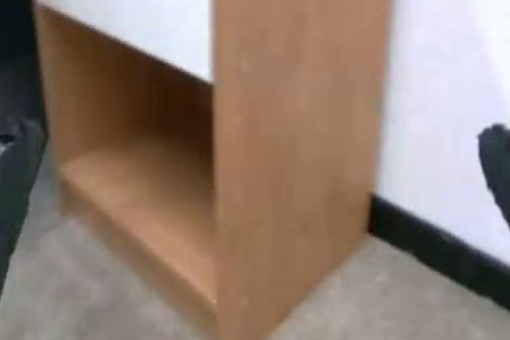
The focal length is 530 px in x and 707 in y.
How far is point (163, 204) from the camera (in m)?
0.781
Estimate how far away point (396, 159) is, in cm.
78.6
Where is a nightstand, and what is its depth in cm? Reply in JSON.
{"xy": [218, 57], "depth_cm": 52.1}
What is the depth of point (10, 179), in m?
0.109
